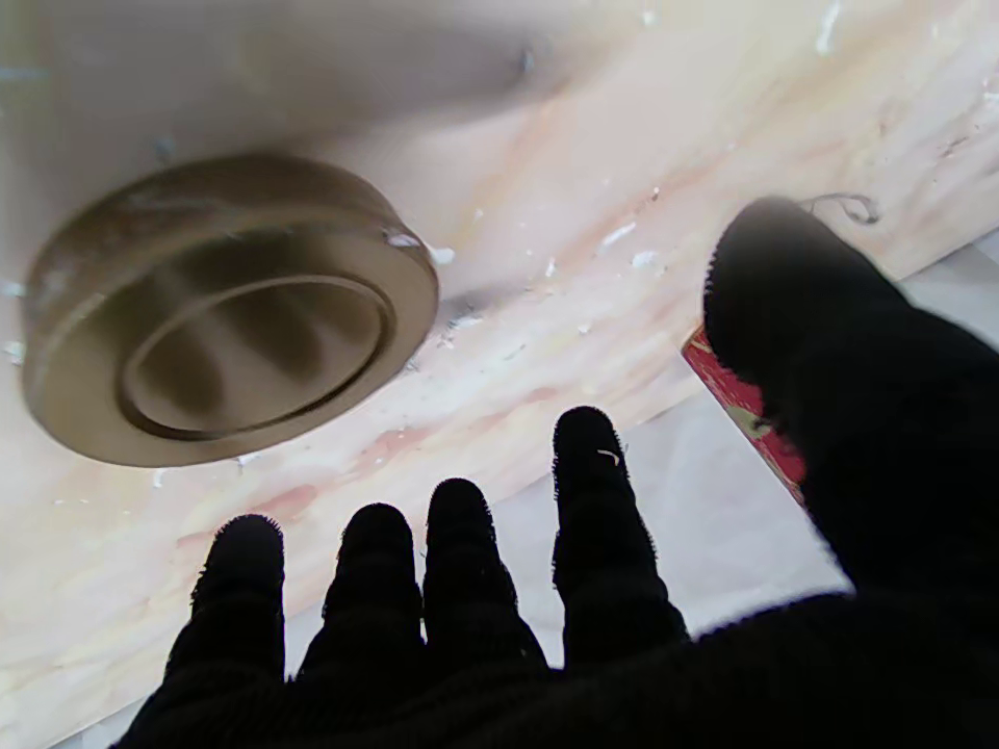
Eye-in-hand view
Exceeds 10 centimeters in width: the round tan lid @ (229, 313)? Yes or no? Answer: no
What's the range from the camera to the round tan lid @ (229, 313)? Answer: around 113 millimeters
